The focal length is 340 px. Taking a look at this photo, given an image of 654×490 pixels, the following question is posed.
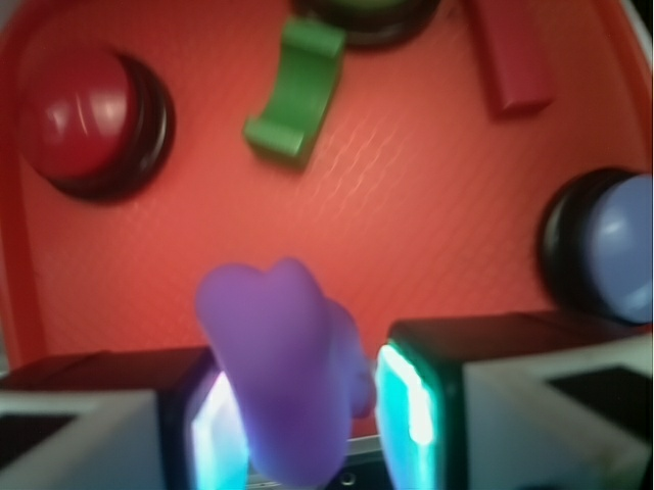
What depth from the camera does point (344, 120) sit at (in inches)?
7.15

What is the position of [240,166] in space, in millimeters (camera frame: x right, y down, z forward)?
(-38, -46, 184)

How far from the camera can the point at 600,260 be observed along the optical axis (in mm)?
143

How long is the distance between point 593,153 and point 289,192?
0.557 feet

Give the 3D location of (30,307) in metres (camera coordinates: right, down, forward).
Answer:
(-0.165, 0.034, 0.186)

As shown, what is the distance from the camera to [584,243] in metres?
0.15

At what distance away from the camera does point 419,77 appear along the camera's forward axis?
7.07 inches

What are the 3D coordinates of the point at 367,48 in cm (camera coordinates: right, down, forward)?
(3.1, -11.1, 18.1)

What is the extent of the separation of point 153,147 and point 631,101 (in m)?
0.27

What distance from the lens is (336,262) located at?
7.10 inches

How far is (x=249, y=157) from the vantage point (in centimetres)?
18.4

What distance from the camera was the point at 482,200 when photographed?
17.6cm

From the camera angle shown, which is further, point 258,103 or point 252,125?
point 258,103

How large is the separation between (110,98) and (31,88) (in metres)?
0.05

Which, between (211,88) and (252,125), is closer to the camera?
(252,125)

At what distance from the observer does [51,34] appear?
0.20 m

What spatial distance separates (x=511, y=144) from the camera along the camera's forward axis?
0.18 metres

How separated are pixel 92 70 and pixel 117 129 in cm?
3.2

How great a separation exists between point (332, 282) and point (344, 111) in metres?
0.09

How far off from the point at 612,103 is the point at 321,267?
0.19 meters
